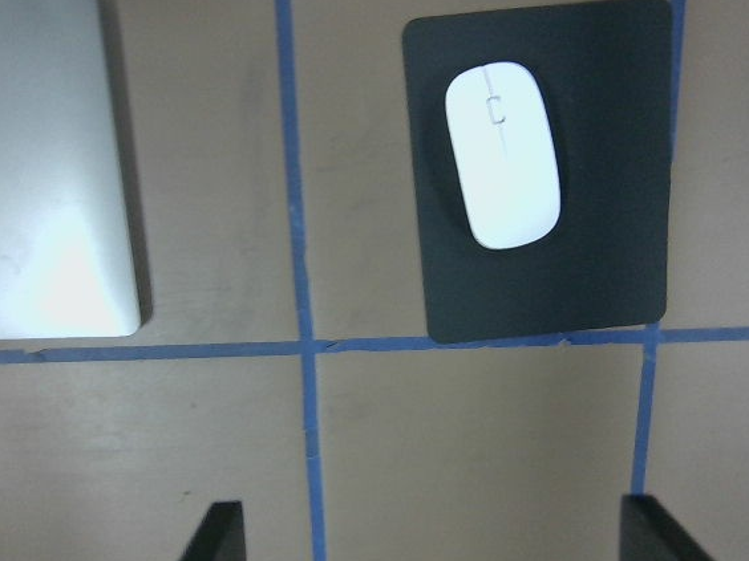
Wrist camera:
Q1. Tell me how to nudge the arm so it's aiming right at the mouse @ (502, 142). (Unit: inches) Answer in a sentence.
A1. Lining the jaws up with the mouse @ (502, 142) requires a translation of 2.3in to the right and 5.0in up.

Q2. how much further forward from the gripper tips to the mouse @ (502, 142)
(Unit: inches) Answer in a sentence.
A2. Projected onto the approach axis, the distance from the fingertips to the mouse @ (502, 142) comes to 8.4in.

